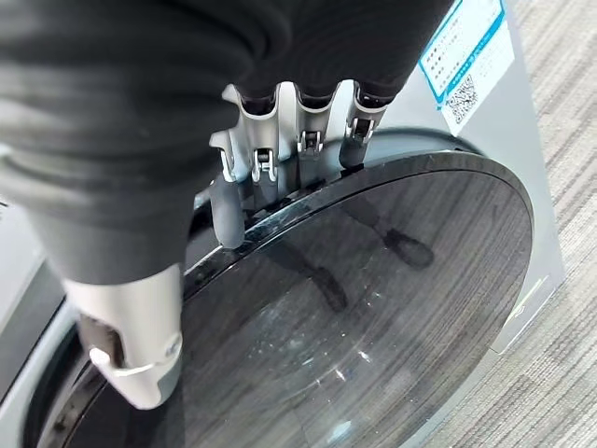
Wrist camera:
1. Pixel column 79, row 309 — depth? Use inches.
It's about 2.5 inches away.
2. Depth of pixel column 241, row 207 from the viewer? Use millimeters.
About 131 millimeters from the camera.
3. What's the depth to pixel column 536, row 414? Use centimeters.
46.9 centimeters, roughly.
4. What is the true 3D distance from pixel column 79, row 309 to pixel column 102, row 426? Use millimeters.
Roughly 136 millimeters in a straight line.
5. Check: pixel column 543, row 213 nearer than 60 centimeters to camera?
Yes
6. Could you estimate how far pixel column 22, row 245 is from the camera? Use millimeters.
115 millimeters, roughly.
